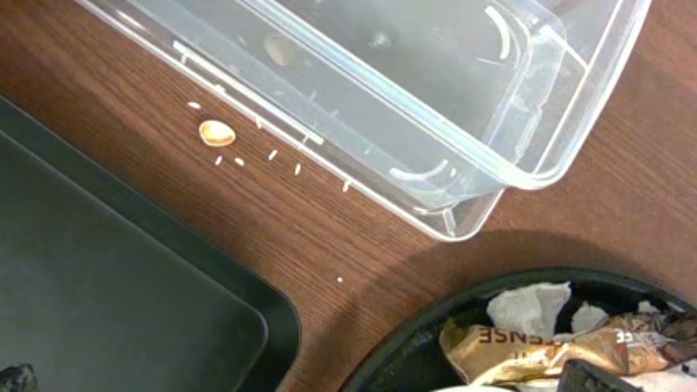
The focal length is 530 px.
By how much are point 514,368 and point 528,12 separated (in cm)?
24.8

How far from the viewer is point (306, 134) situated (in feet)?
1.04

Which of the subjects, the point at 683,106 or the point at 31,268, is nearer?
the point at 31,268

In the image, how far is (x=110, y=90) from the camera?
0.960 ft

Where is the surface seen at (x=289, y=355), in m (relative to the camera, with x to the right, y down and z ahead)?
(-0.031, 0.083, 0.274)

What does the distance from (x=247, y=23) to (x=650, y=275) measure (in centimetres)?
31.0

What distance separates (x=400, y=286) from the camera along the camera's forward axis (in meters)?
0.32

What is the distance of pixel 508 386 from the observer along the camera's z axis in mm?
293

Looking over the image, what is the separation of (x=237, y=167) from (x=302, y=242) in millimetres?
58

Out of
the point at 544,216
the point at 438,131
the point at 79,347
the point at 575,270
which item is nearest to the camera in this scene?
the point at 438,131

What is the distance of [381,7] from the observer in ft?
1.18

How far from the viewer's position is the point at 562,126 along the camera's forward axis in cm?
26.6

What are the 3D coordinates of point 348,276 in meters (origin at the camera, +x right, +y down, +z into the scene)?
(-0.001, 0.047, 0.308)

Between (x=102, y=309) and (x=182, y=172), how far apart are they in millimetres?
85

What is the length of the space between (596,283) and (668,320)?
0.04 metres

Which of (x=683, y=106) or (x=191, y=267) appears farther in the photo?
(x=683, y=106)

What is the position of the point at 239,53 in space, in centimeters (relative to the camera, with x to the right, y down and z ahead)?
(-6.5, -8.4, 31.0)

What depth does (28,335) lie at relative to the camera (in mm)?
249

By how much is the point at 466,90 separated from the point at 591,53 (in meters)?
0.09

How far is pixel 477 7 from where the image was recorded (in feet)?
1.25

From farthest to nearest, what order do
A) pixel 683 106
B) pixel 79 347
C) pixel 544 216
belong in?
pixel 683 106 → pixel 544 216 → pixel 79 347

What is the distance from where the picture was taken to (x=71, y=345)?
25.4 centimetres

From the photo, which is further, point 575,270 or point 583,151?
point 583,151
